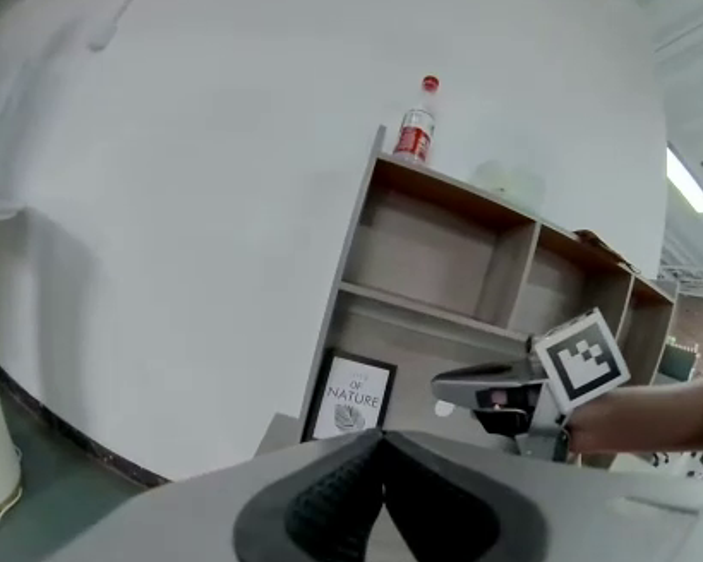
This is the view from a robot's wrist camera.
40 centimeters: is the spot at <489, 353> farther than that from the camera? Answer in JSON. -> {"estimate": true}
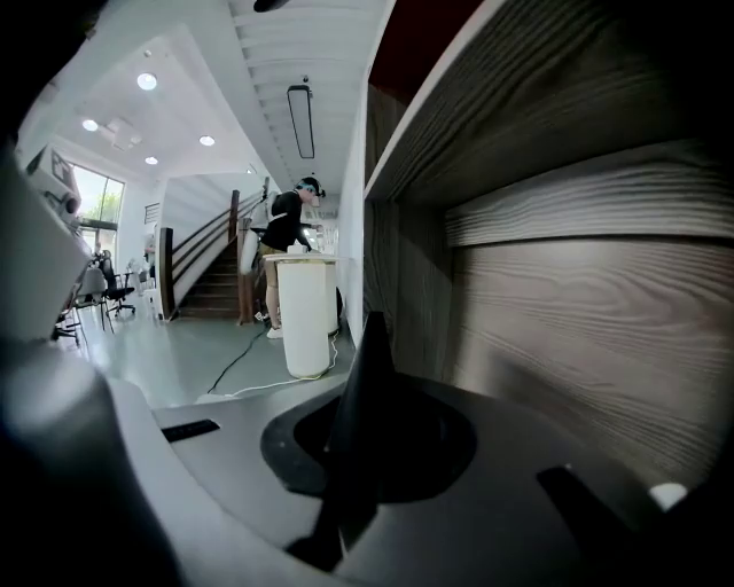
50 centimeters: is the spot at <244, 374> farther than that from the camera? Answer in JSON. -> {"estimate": true}
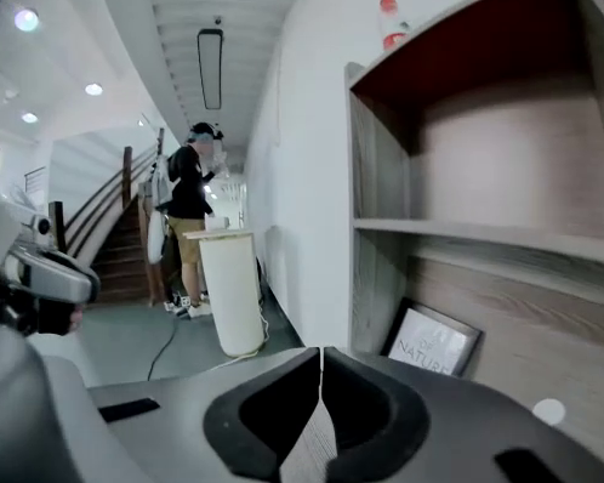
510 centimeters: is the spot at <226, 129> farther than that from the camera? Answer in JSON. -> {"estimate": false}
